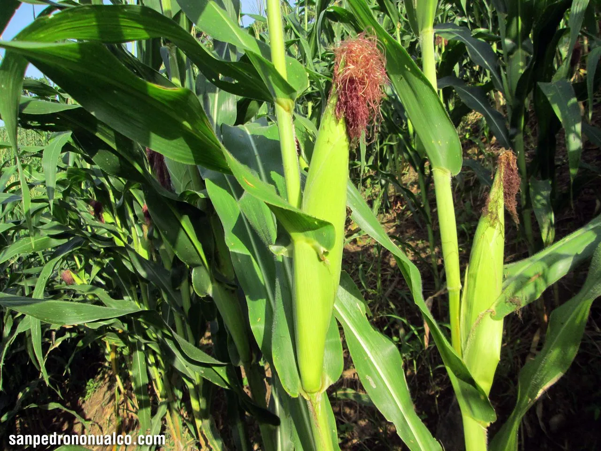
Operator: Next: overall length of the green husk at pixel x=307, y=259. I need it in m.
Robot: 0.265 meters
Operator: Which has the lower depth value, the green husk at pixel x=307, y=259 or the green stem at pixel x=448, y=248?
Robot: the green husk
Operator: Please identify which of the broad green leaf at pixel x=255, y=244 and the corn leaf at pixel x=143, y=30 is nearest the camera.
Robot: the corn leaf
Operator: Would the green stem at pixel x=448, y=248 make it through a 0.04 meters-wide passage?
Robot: yes
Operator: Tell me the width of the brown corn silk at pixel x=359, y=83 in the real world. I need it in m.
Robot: 0.046 meters
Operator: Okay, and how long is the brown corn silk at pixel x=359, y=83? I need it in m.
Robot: 0.095 meters
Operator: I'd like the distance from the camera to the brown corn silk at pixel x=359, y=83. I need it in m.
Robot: 0.463 meters
